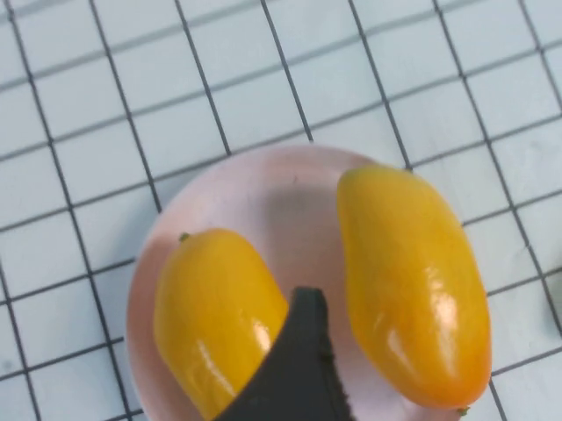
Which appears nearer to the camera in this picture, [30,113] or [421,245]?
[421,245]

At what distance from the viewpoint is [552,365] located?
28.5 cm

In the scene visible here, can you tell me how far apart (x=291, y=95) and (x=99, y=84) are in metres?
0.113

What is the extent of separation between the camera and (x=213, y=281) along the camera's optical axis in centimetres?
24.1

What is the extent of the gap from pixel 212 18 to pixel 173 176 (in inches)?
3.82

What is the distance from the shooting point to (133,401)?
0.292 meters

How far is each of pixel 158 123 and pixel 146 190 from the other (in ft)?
0.133

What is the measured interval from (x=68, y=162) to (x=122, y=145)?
0.033 meters

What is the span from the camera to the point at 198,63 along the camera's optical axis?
314mm

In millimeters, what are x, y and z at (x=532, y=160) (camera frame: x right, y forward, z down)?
(143, 301, -33)

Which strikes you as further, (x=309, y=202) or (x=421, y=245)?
(x=309, y=202)

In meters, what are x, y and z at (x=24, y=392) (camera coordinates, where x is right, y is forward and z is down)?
(-0.140, 0.295, 0.097)

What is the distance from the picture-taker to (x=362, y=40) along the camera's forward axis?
0.311m

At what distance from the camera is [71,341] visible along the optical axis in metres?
0.298

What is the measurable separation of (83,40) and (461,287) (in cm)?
25.2

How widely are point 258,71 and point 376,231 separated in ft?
0.424

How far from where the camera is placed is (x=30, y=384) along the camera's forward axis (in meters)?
0.295

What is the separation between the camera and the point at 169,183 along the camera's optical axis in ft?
1.007

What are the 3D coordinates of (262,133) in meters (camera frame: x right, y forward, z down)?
(-0.008, 0.308, -0.049)

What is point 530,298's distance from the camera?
29.1 centimetres

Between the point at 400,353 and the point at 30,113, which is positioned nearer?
the point at 400,353
